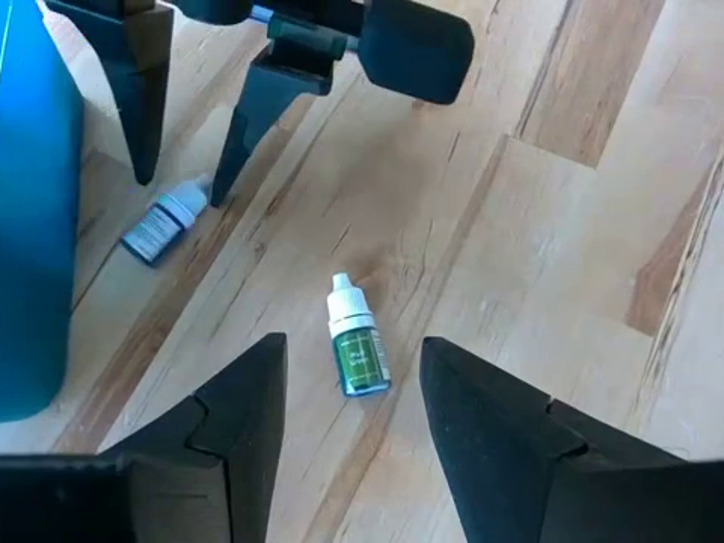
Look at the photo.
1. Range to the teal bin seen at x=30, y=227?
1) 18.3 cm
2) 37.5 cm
1
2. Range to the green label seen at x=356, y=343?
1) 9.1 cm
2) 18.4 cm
2
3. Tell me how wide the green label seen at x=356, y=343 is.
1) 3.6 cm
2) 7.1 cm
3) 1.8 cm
3
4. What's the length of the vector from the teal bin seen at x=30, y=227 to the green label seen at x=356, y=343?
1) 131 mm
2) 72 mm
1
